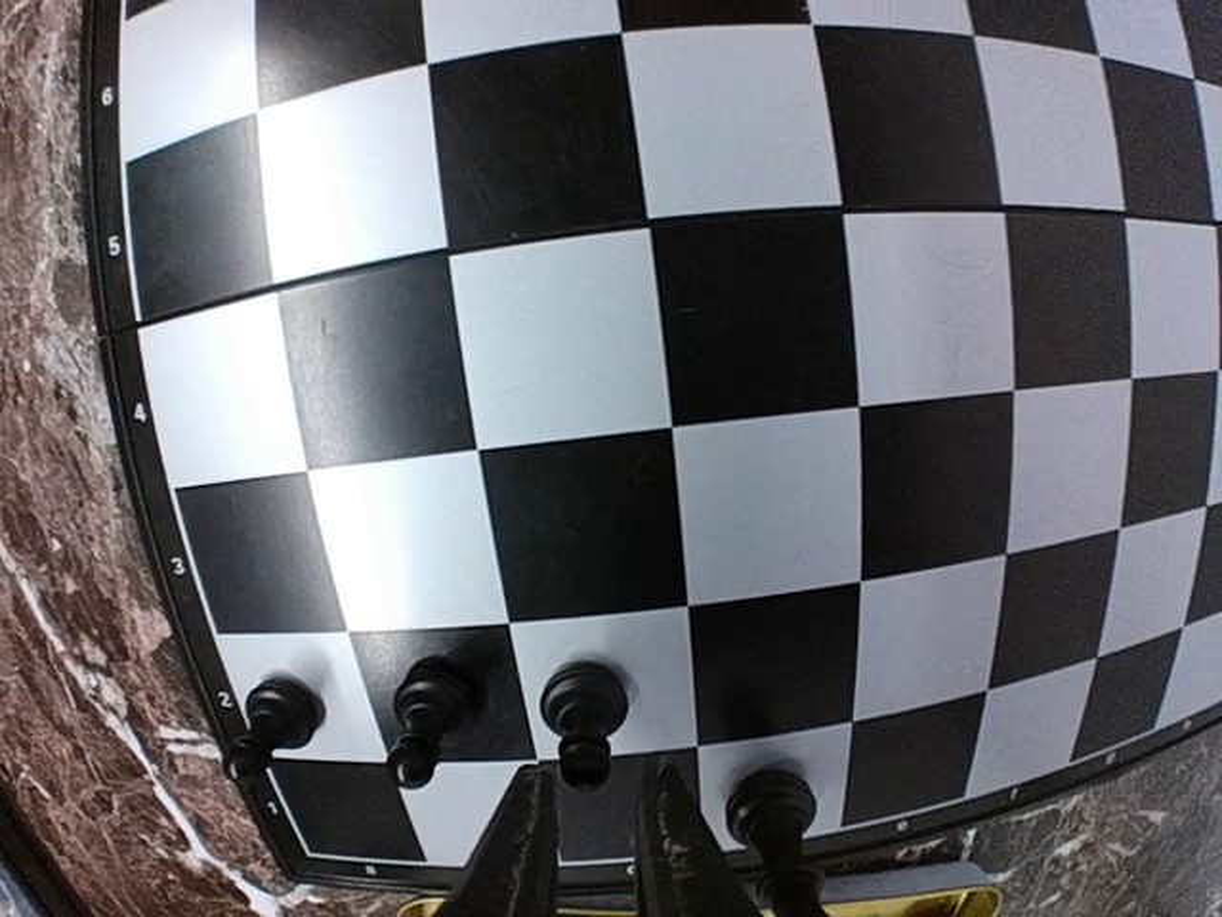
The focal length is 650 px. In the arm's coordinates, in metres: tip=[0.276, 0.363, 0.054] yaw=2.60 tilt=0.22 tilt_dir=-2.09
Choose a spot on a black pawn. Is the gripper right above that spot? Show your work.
Black pawn: at (583, 705)
Spot straight below the gripper: (596, 743)
Error right in the image ≈ -0.002 m
Error up in the image ≈ 0.006 m
Image right, in the arm's axes = (cos(yaw), sin(yaw)) = (cos(2.60), sin(2.60)) = (-0.857, 0.516)
Image up, in the arm's axes = (-sin(yaw), cos(yaw)) = (-0.516, -0.857)
Move = error right × image right + error up × image up = -0.002 × (-0.857, 0.516) + 0.006 × (-0.516, -0.857) = (-0.001, -0.006) m
New position = tip + move = (0.276, 0.363) + (-0.001, -0.006) = (0.275, 0.357) m
Length of the move = √((-0.001)² + (-0.006)²) = 0.006 m
Lined up (within 0.02 m)? 0.006 < 0.02, so yes
